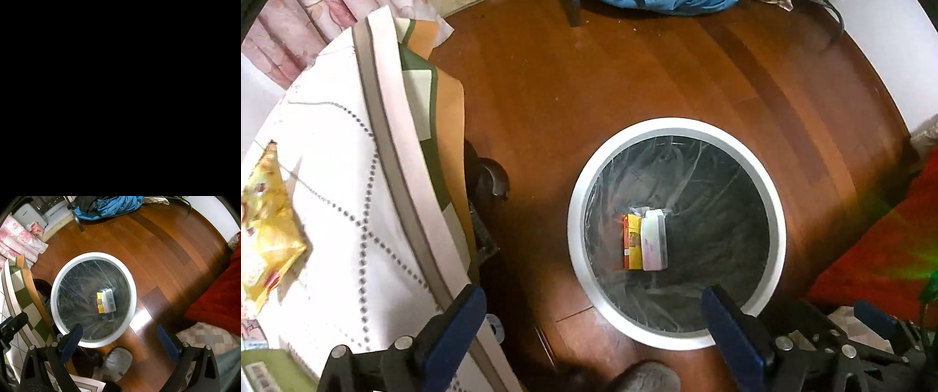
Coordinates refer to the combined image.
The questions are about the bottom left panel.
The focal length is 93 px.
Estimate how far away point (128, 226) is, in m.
0.532
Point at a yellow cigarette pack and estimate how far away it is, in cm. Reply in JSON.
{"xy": [99, 304], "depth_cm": 42.9}
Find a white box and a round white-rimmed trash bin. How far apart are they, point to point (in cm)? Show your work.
White box: pixel (109, 301), depth: about 43.5 cm
Round white-rimmed trash bin: pixel (132, 292), depth: about 19.2 cm
Gap in the image plane: about 8.0 cm
Depth gap = 43.5 - 19.2 = 24.3 cm
Distance = sqrt(gap in the image plane^2 + depth gap^2) = sqrt(8.0^2 + 24.3^2) = 25.6 cm
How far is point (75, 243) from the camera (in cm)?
56.8
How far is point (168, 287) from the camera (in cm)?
44.7
